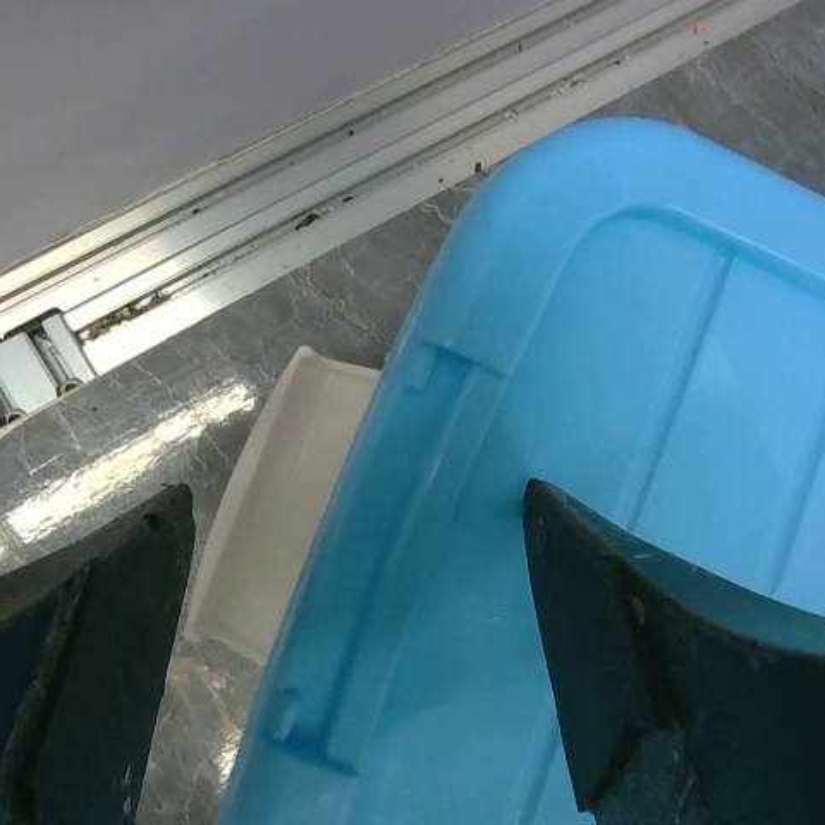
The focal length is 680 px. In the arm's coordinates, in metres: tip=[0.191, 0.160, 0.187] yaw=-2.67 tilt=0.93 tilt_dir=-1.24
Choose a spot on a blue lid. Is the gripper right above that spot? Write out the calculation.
Blue lid: at (655, 330)
Spot straight below the gripper: (356, 503)
Offset right in the image ≈ 0.067 m
Offset up in the image ≈ 0.040 m
Image right, in the arm's axes = (cos(yaw), sin(yaw)) = (cos(-2.67), sin(-2.67)) = (-0.891, -0.454)
Image up, in the arm's axes = (-sin(yaw), cos(yaw)) = (0.454, -0.891)
Move = offset right × image right + offset up × image up = 0.067 × (-0.891, -0.454) + 0.040 × (0.454, -0.891) = (-0.042, -0.066) m
Goal = tip + move = (0.191, 0.160) + (-0.042, -0.066) = (0.149, 0.094) m
Distance to move = √((-0.042)² + (-0.066)²) = 0.078 m
Lined up (within 0.02 m)? 0.078 ≥ 0.02, so no
